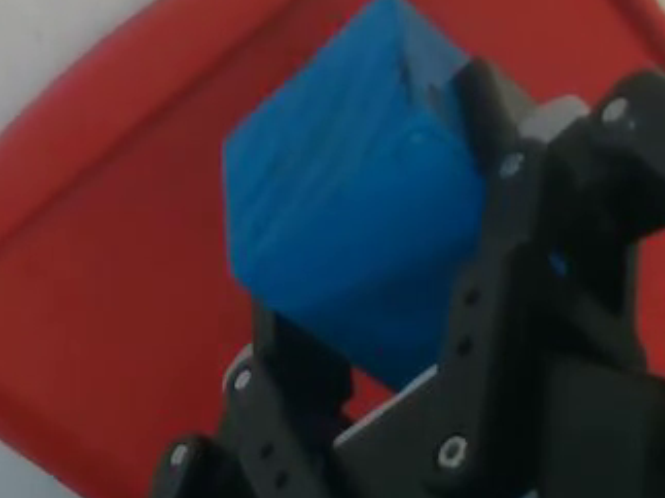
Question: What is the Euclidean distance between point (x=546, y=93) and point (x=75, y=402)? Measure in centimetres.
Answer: About 19.4cm.

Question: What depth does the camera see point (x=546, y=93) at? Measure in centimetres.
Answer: About 37.9cm.

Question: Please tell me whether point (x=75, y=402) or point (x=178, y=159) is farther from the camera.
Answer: Point (x=75, y=402).

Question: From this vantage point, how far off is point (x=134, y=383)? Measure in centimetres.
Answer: About 43.8cm.

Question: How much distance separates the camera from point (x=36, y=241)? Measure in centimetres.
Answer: About 39.8cm.

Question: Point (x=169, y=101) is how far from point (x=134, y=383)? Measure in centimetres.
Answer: About 11.6cm.

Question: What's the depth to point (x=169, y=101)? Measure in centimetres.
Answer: About 36.8cm.

